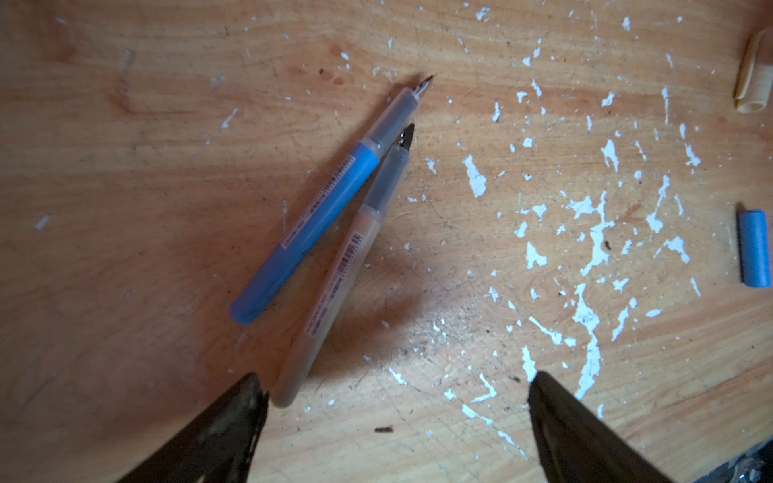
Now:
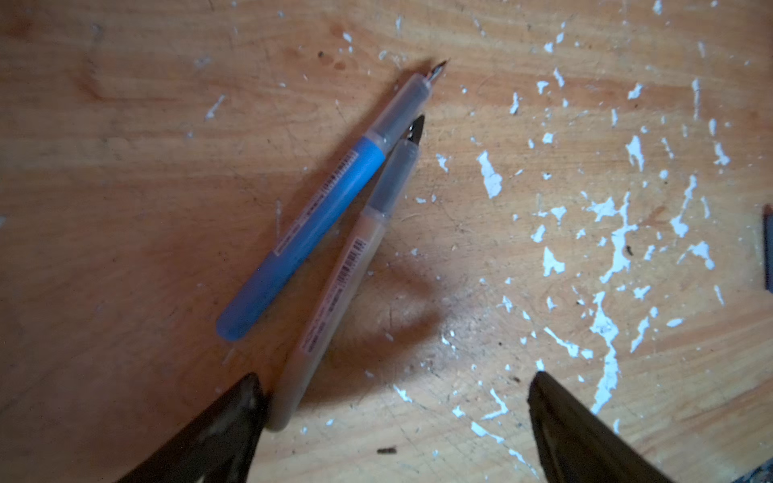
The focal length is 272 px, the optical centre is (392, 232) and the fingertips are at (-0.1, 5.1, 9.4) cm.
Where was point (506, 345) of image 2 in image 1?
[493, 332]
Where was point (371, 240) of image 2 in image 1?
[368, 235]
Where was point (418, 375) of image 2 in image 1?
[412, 360]
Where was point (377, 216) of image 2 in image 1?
[372, 213]
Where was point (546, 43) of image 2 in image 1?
[524, 58]
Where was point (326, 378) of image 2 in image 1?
[327, 361]
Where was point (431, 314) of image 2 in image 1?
[423, 303]
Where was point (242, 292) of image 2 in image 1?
[253, 281]
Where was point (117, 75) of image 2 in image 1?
[145, 92]
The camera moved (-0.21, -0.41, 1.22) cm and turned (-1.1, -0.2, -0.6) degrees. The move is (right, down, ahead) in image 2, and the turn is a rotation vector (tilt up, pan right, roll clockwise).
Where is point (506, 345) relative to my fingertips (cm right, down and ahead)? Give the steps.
Same point in image 1: (493, 332)
Lens distortion: small
With the camera's turn undone = (493, 332) rotated by (1.1, 0.2, 0.6) degrees = (492, 327)
Parallax in y = 327 − 345 = -18 px
Pixels from centre = 327 − 232 = 95 px
Depth = (focal length × move down − pixels from centre × move ahead) ÷ parallax = (272 × (-0.41) − 95 × 1.22) ÷ (-18) = (-111.52 − 115.9) ÷ (-18) = -227.42 ÷ (-18) = 12.6 cm
Right of the camera ≈ 5.3 cm
Down from the camera ≈ 4.9 cm
Offset = (right, down, depth) − fingertips = (5.3, 4.9, 12.6) − (-0.1, 5.1, 9.4) = (5.4, -0.2, 3.2) cm
Between the fingers? no
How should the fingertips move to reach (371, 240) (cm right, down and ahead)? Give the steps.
Same point in image 1: (368, 235)
Lens distortion: small
With the camera's turn undone = (368, 235) rotated by (1.1, 0.2, 0.6) degrees = (369, 230)
Parallax in y = 230 − 240 = -10 px
Pixels from centre = 230 − 232 = -2 px
Depth = (focal length × move down − pixels from centre × move ahead) ÷ parallax = (272 × (-0.41) − (-2) × 1.22) ÷ (-10) = (-111.52 − (-2.44)) ÷ (-10) = -109.08 ÷ (-10) = 10.9 cm
Right of the camera = (x − centre x) × depth ÷ focal length = (371 − 392) × 10.9 ÷ 272 = -0.8 cm
Down from the camera = (y − centre y) × depth ÷ focal length = (240 − 232) × 10.9 ÷ 272 = 0.3 cm
Offset = (right, down, depth) − fingertips = (-0.8, 0.3, 10.9) − (-0.1, 5.1, 9.4) = (-0.7, -4.8, 1.5) cm
Between the fingers? no
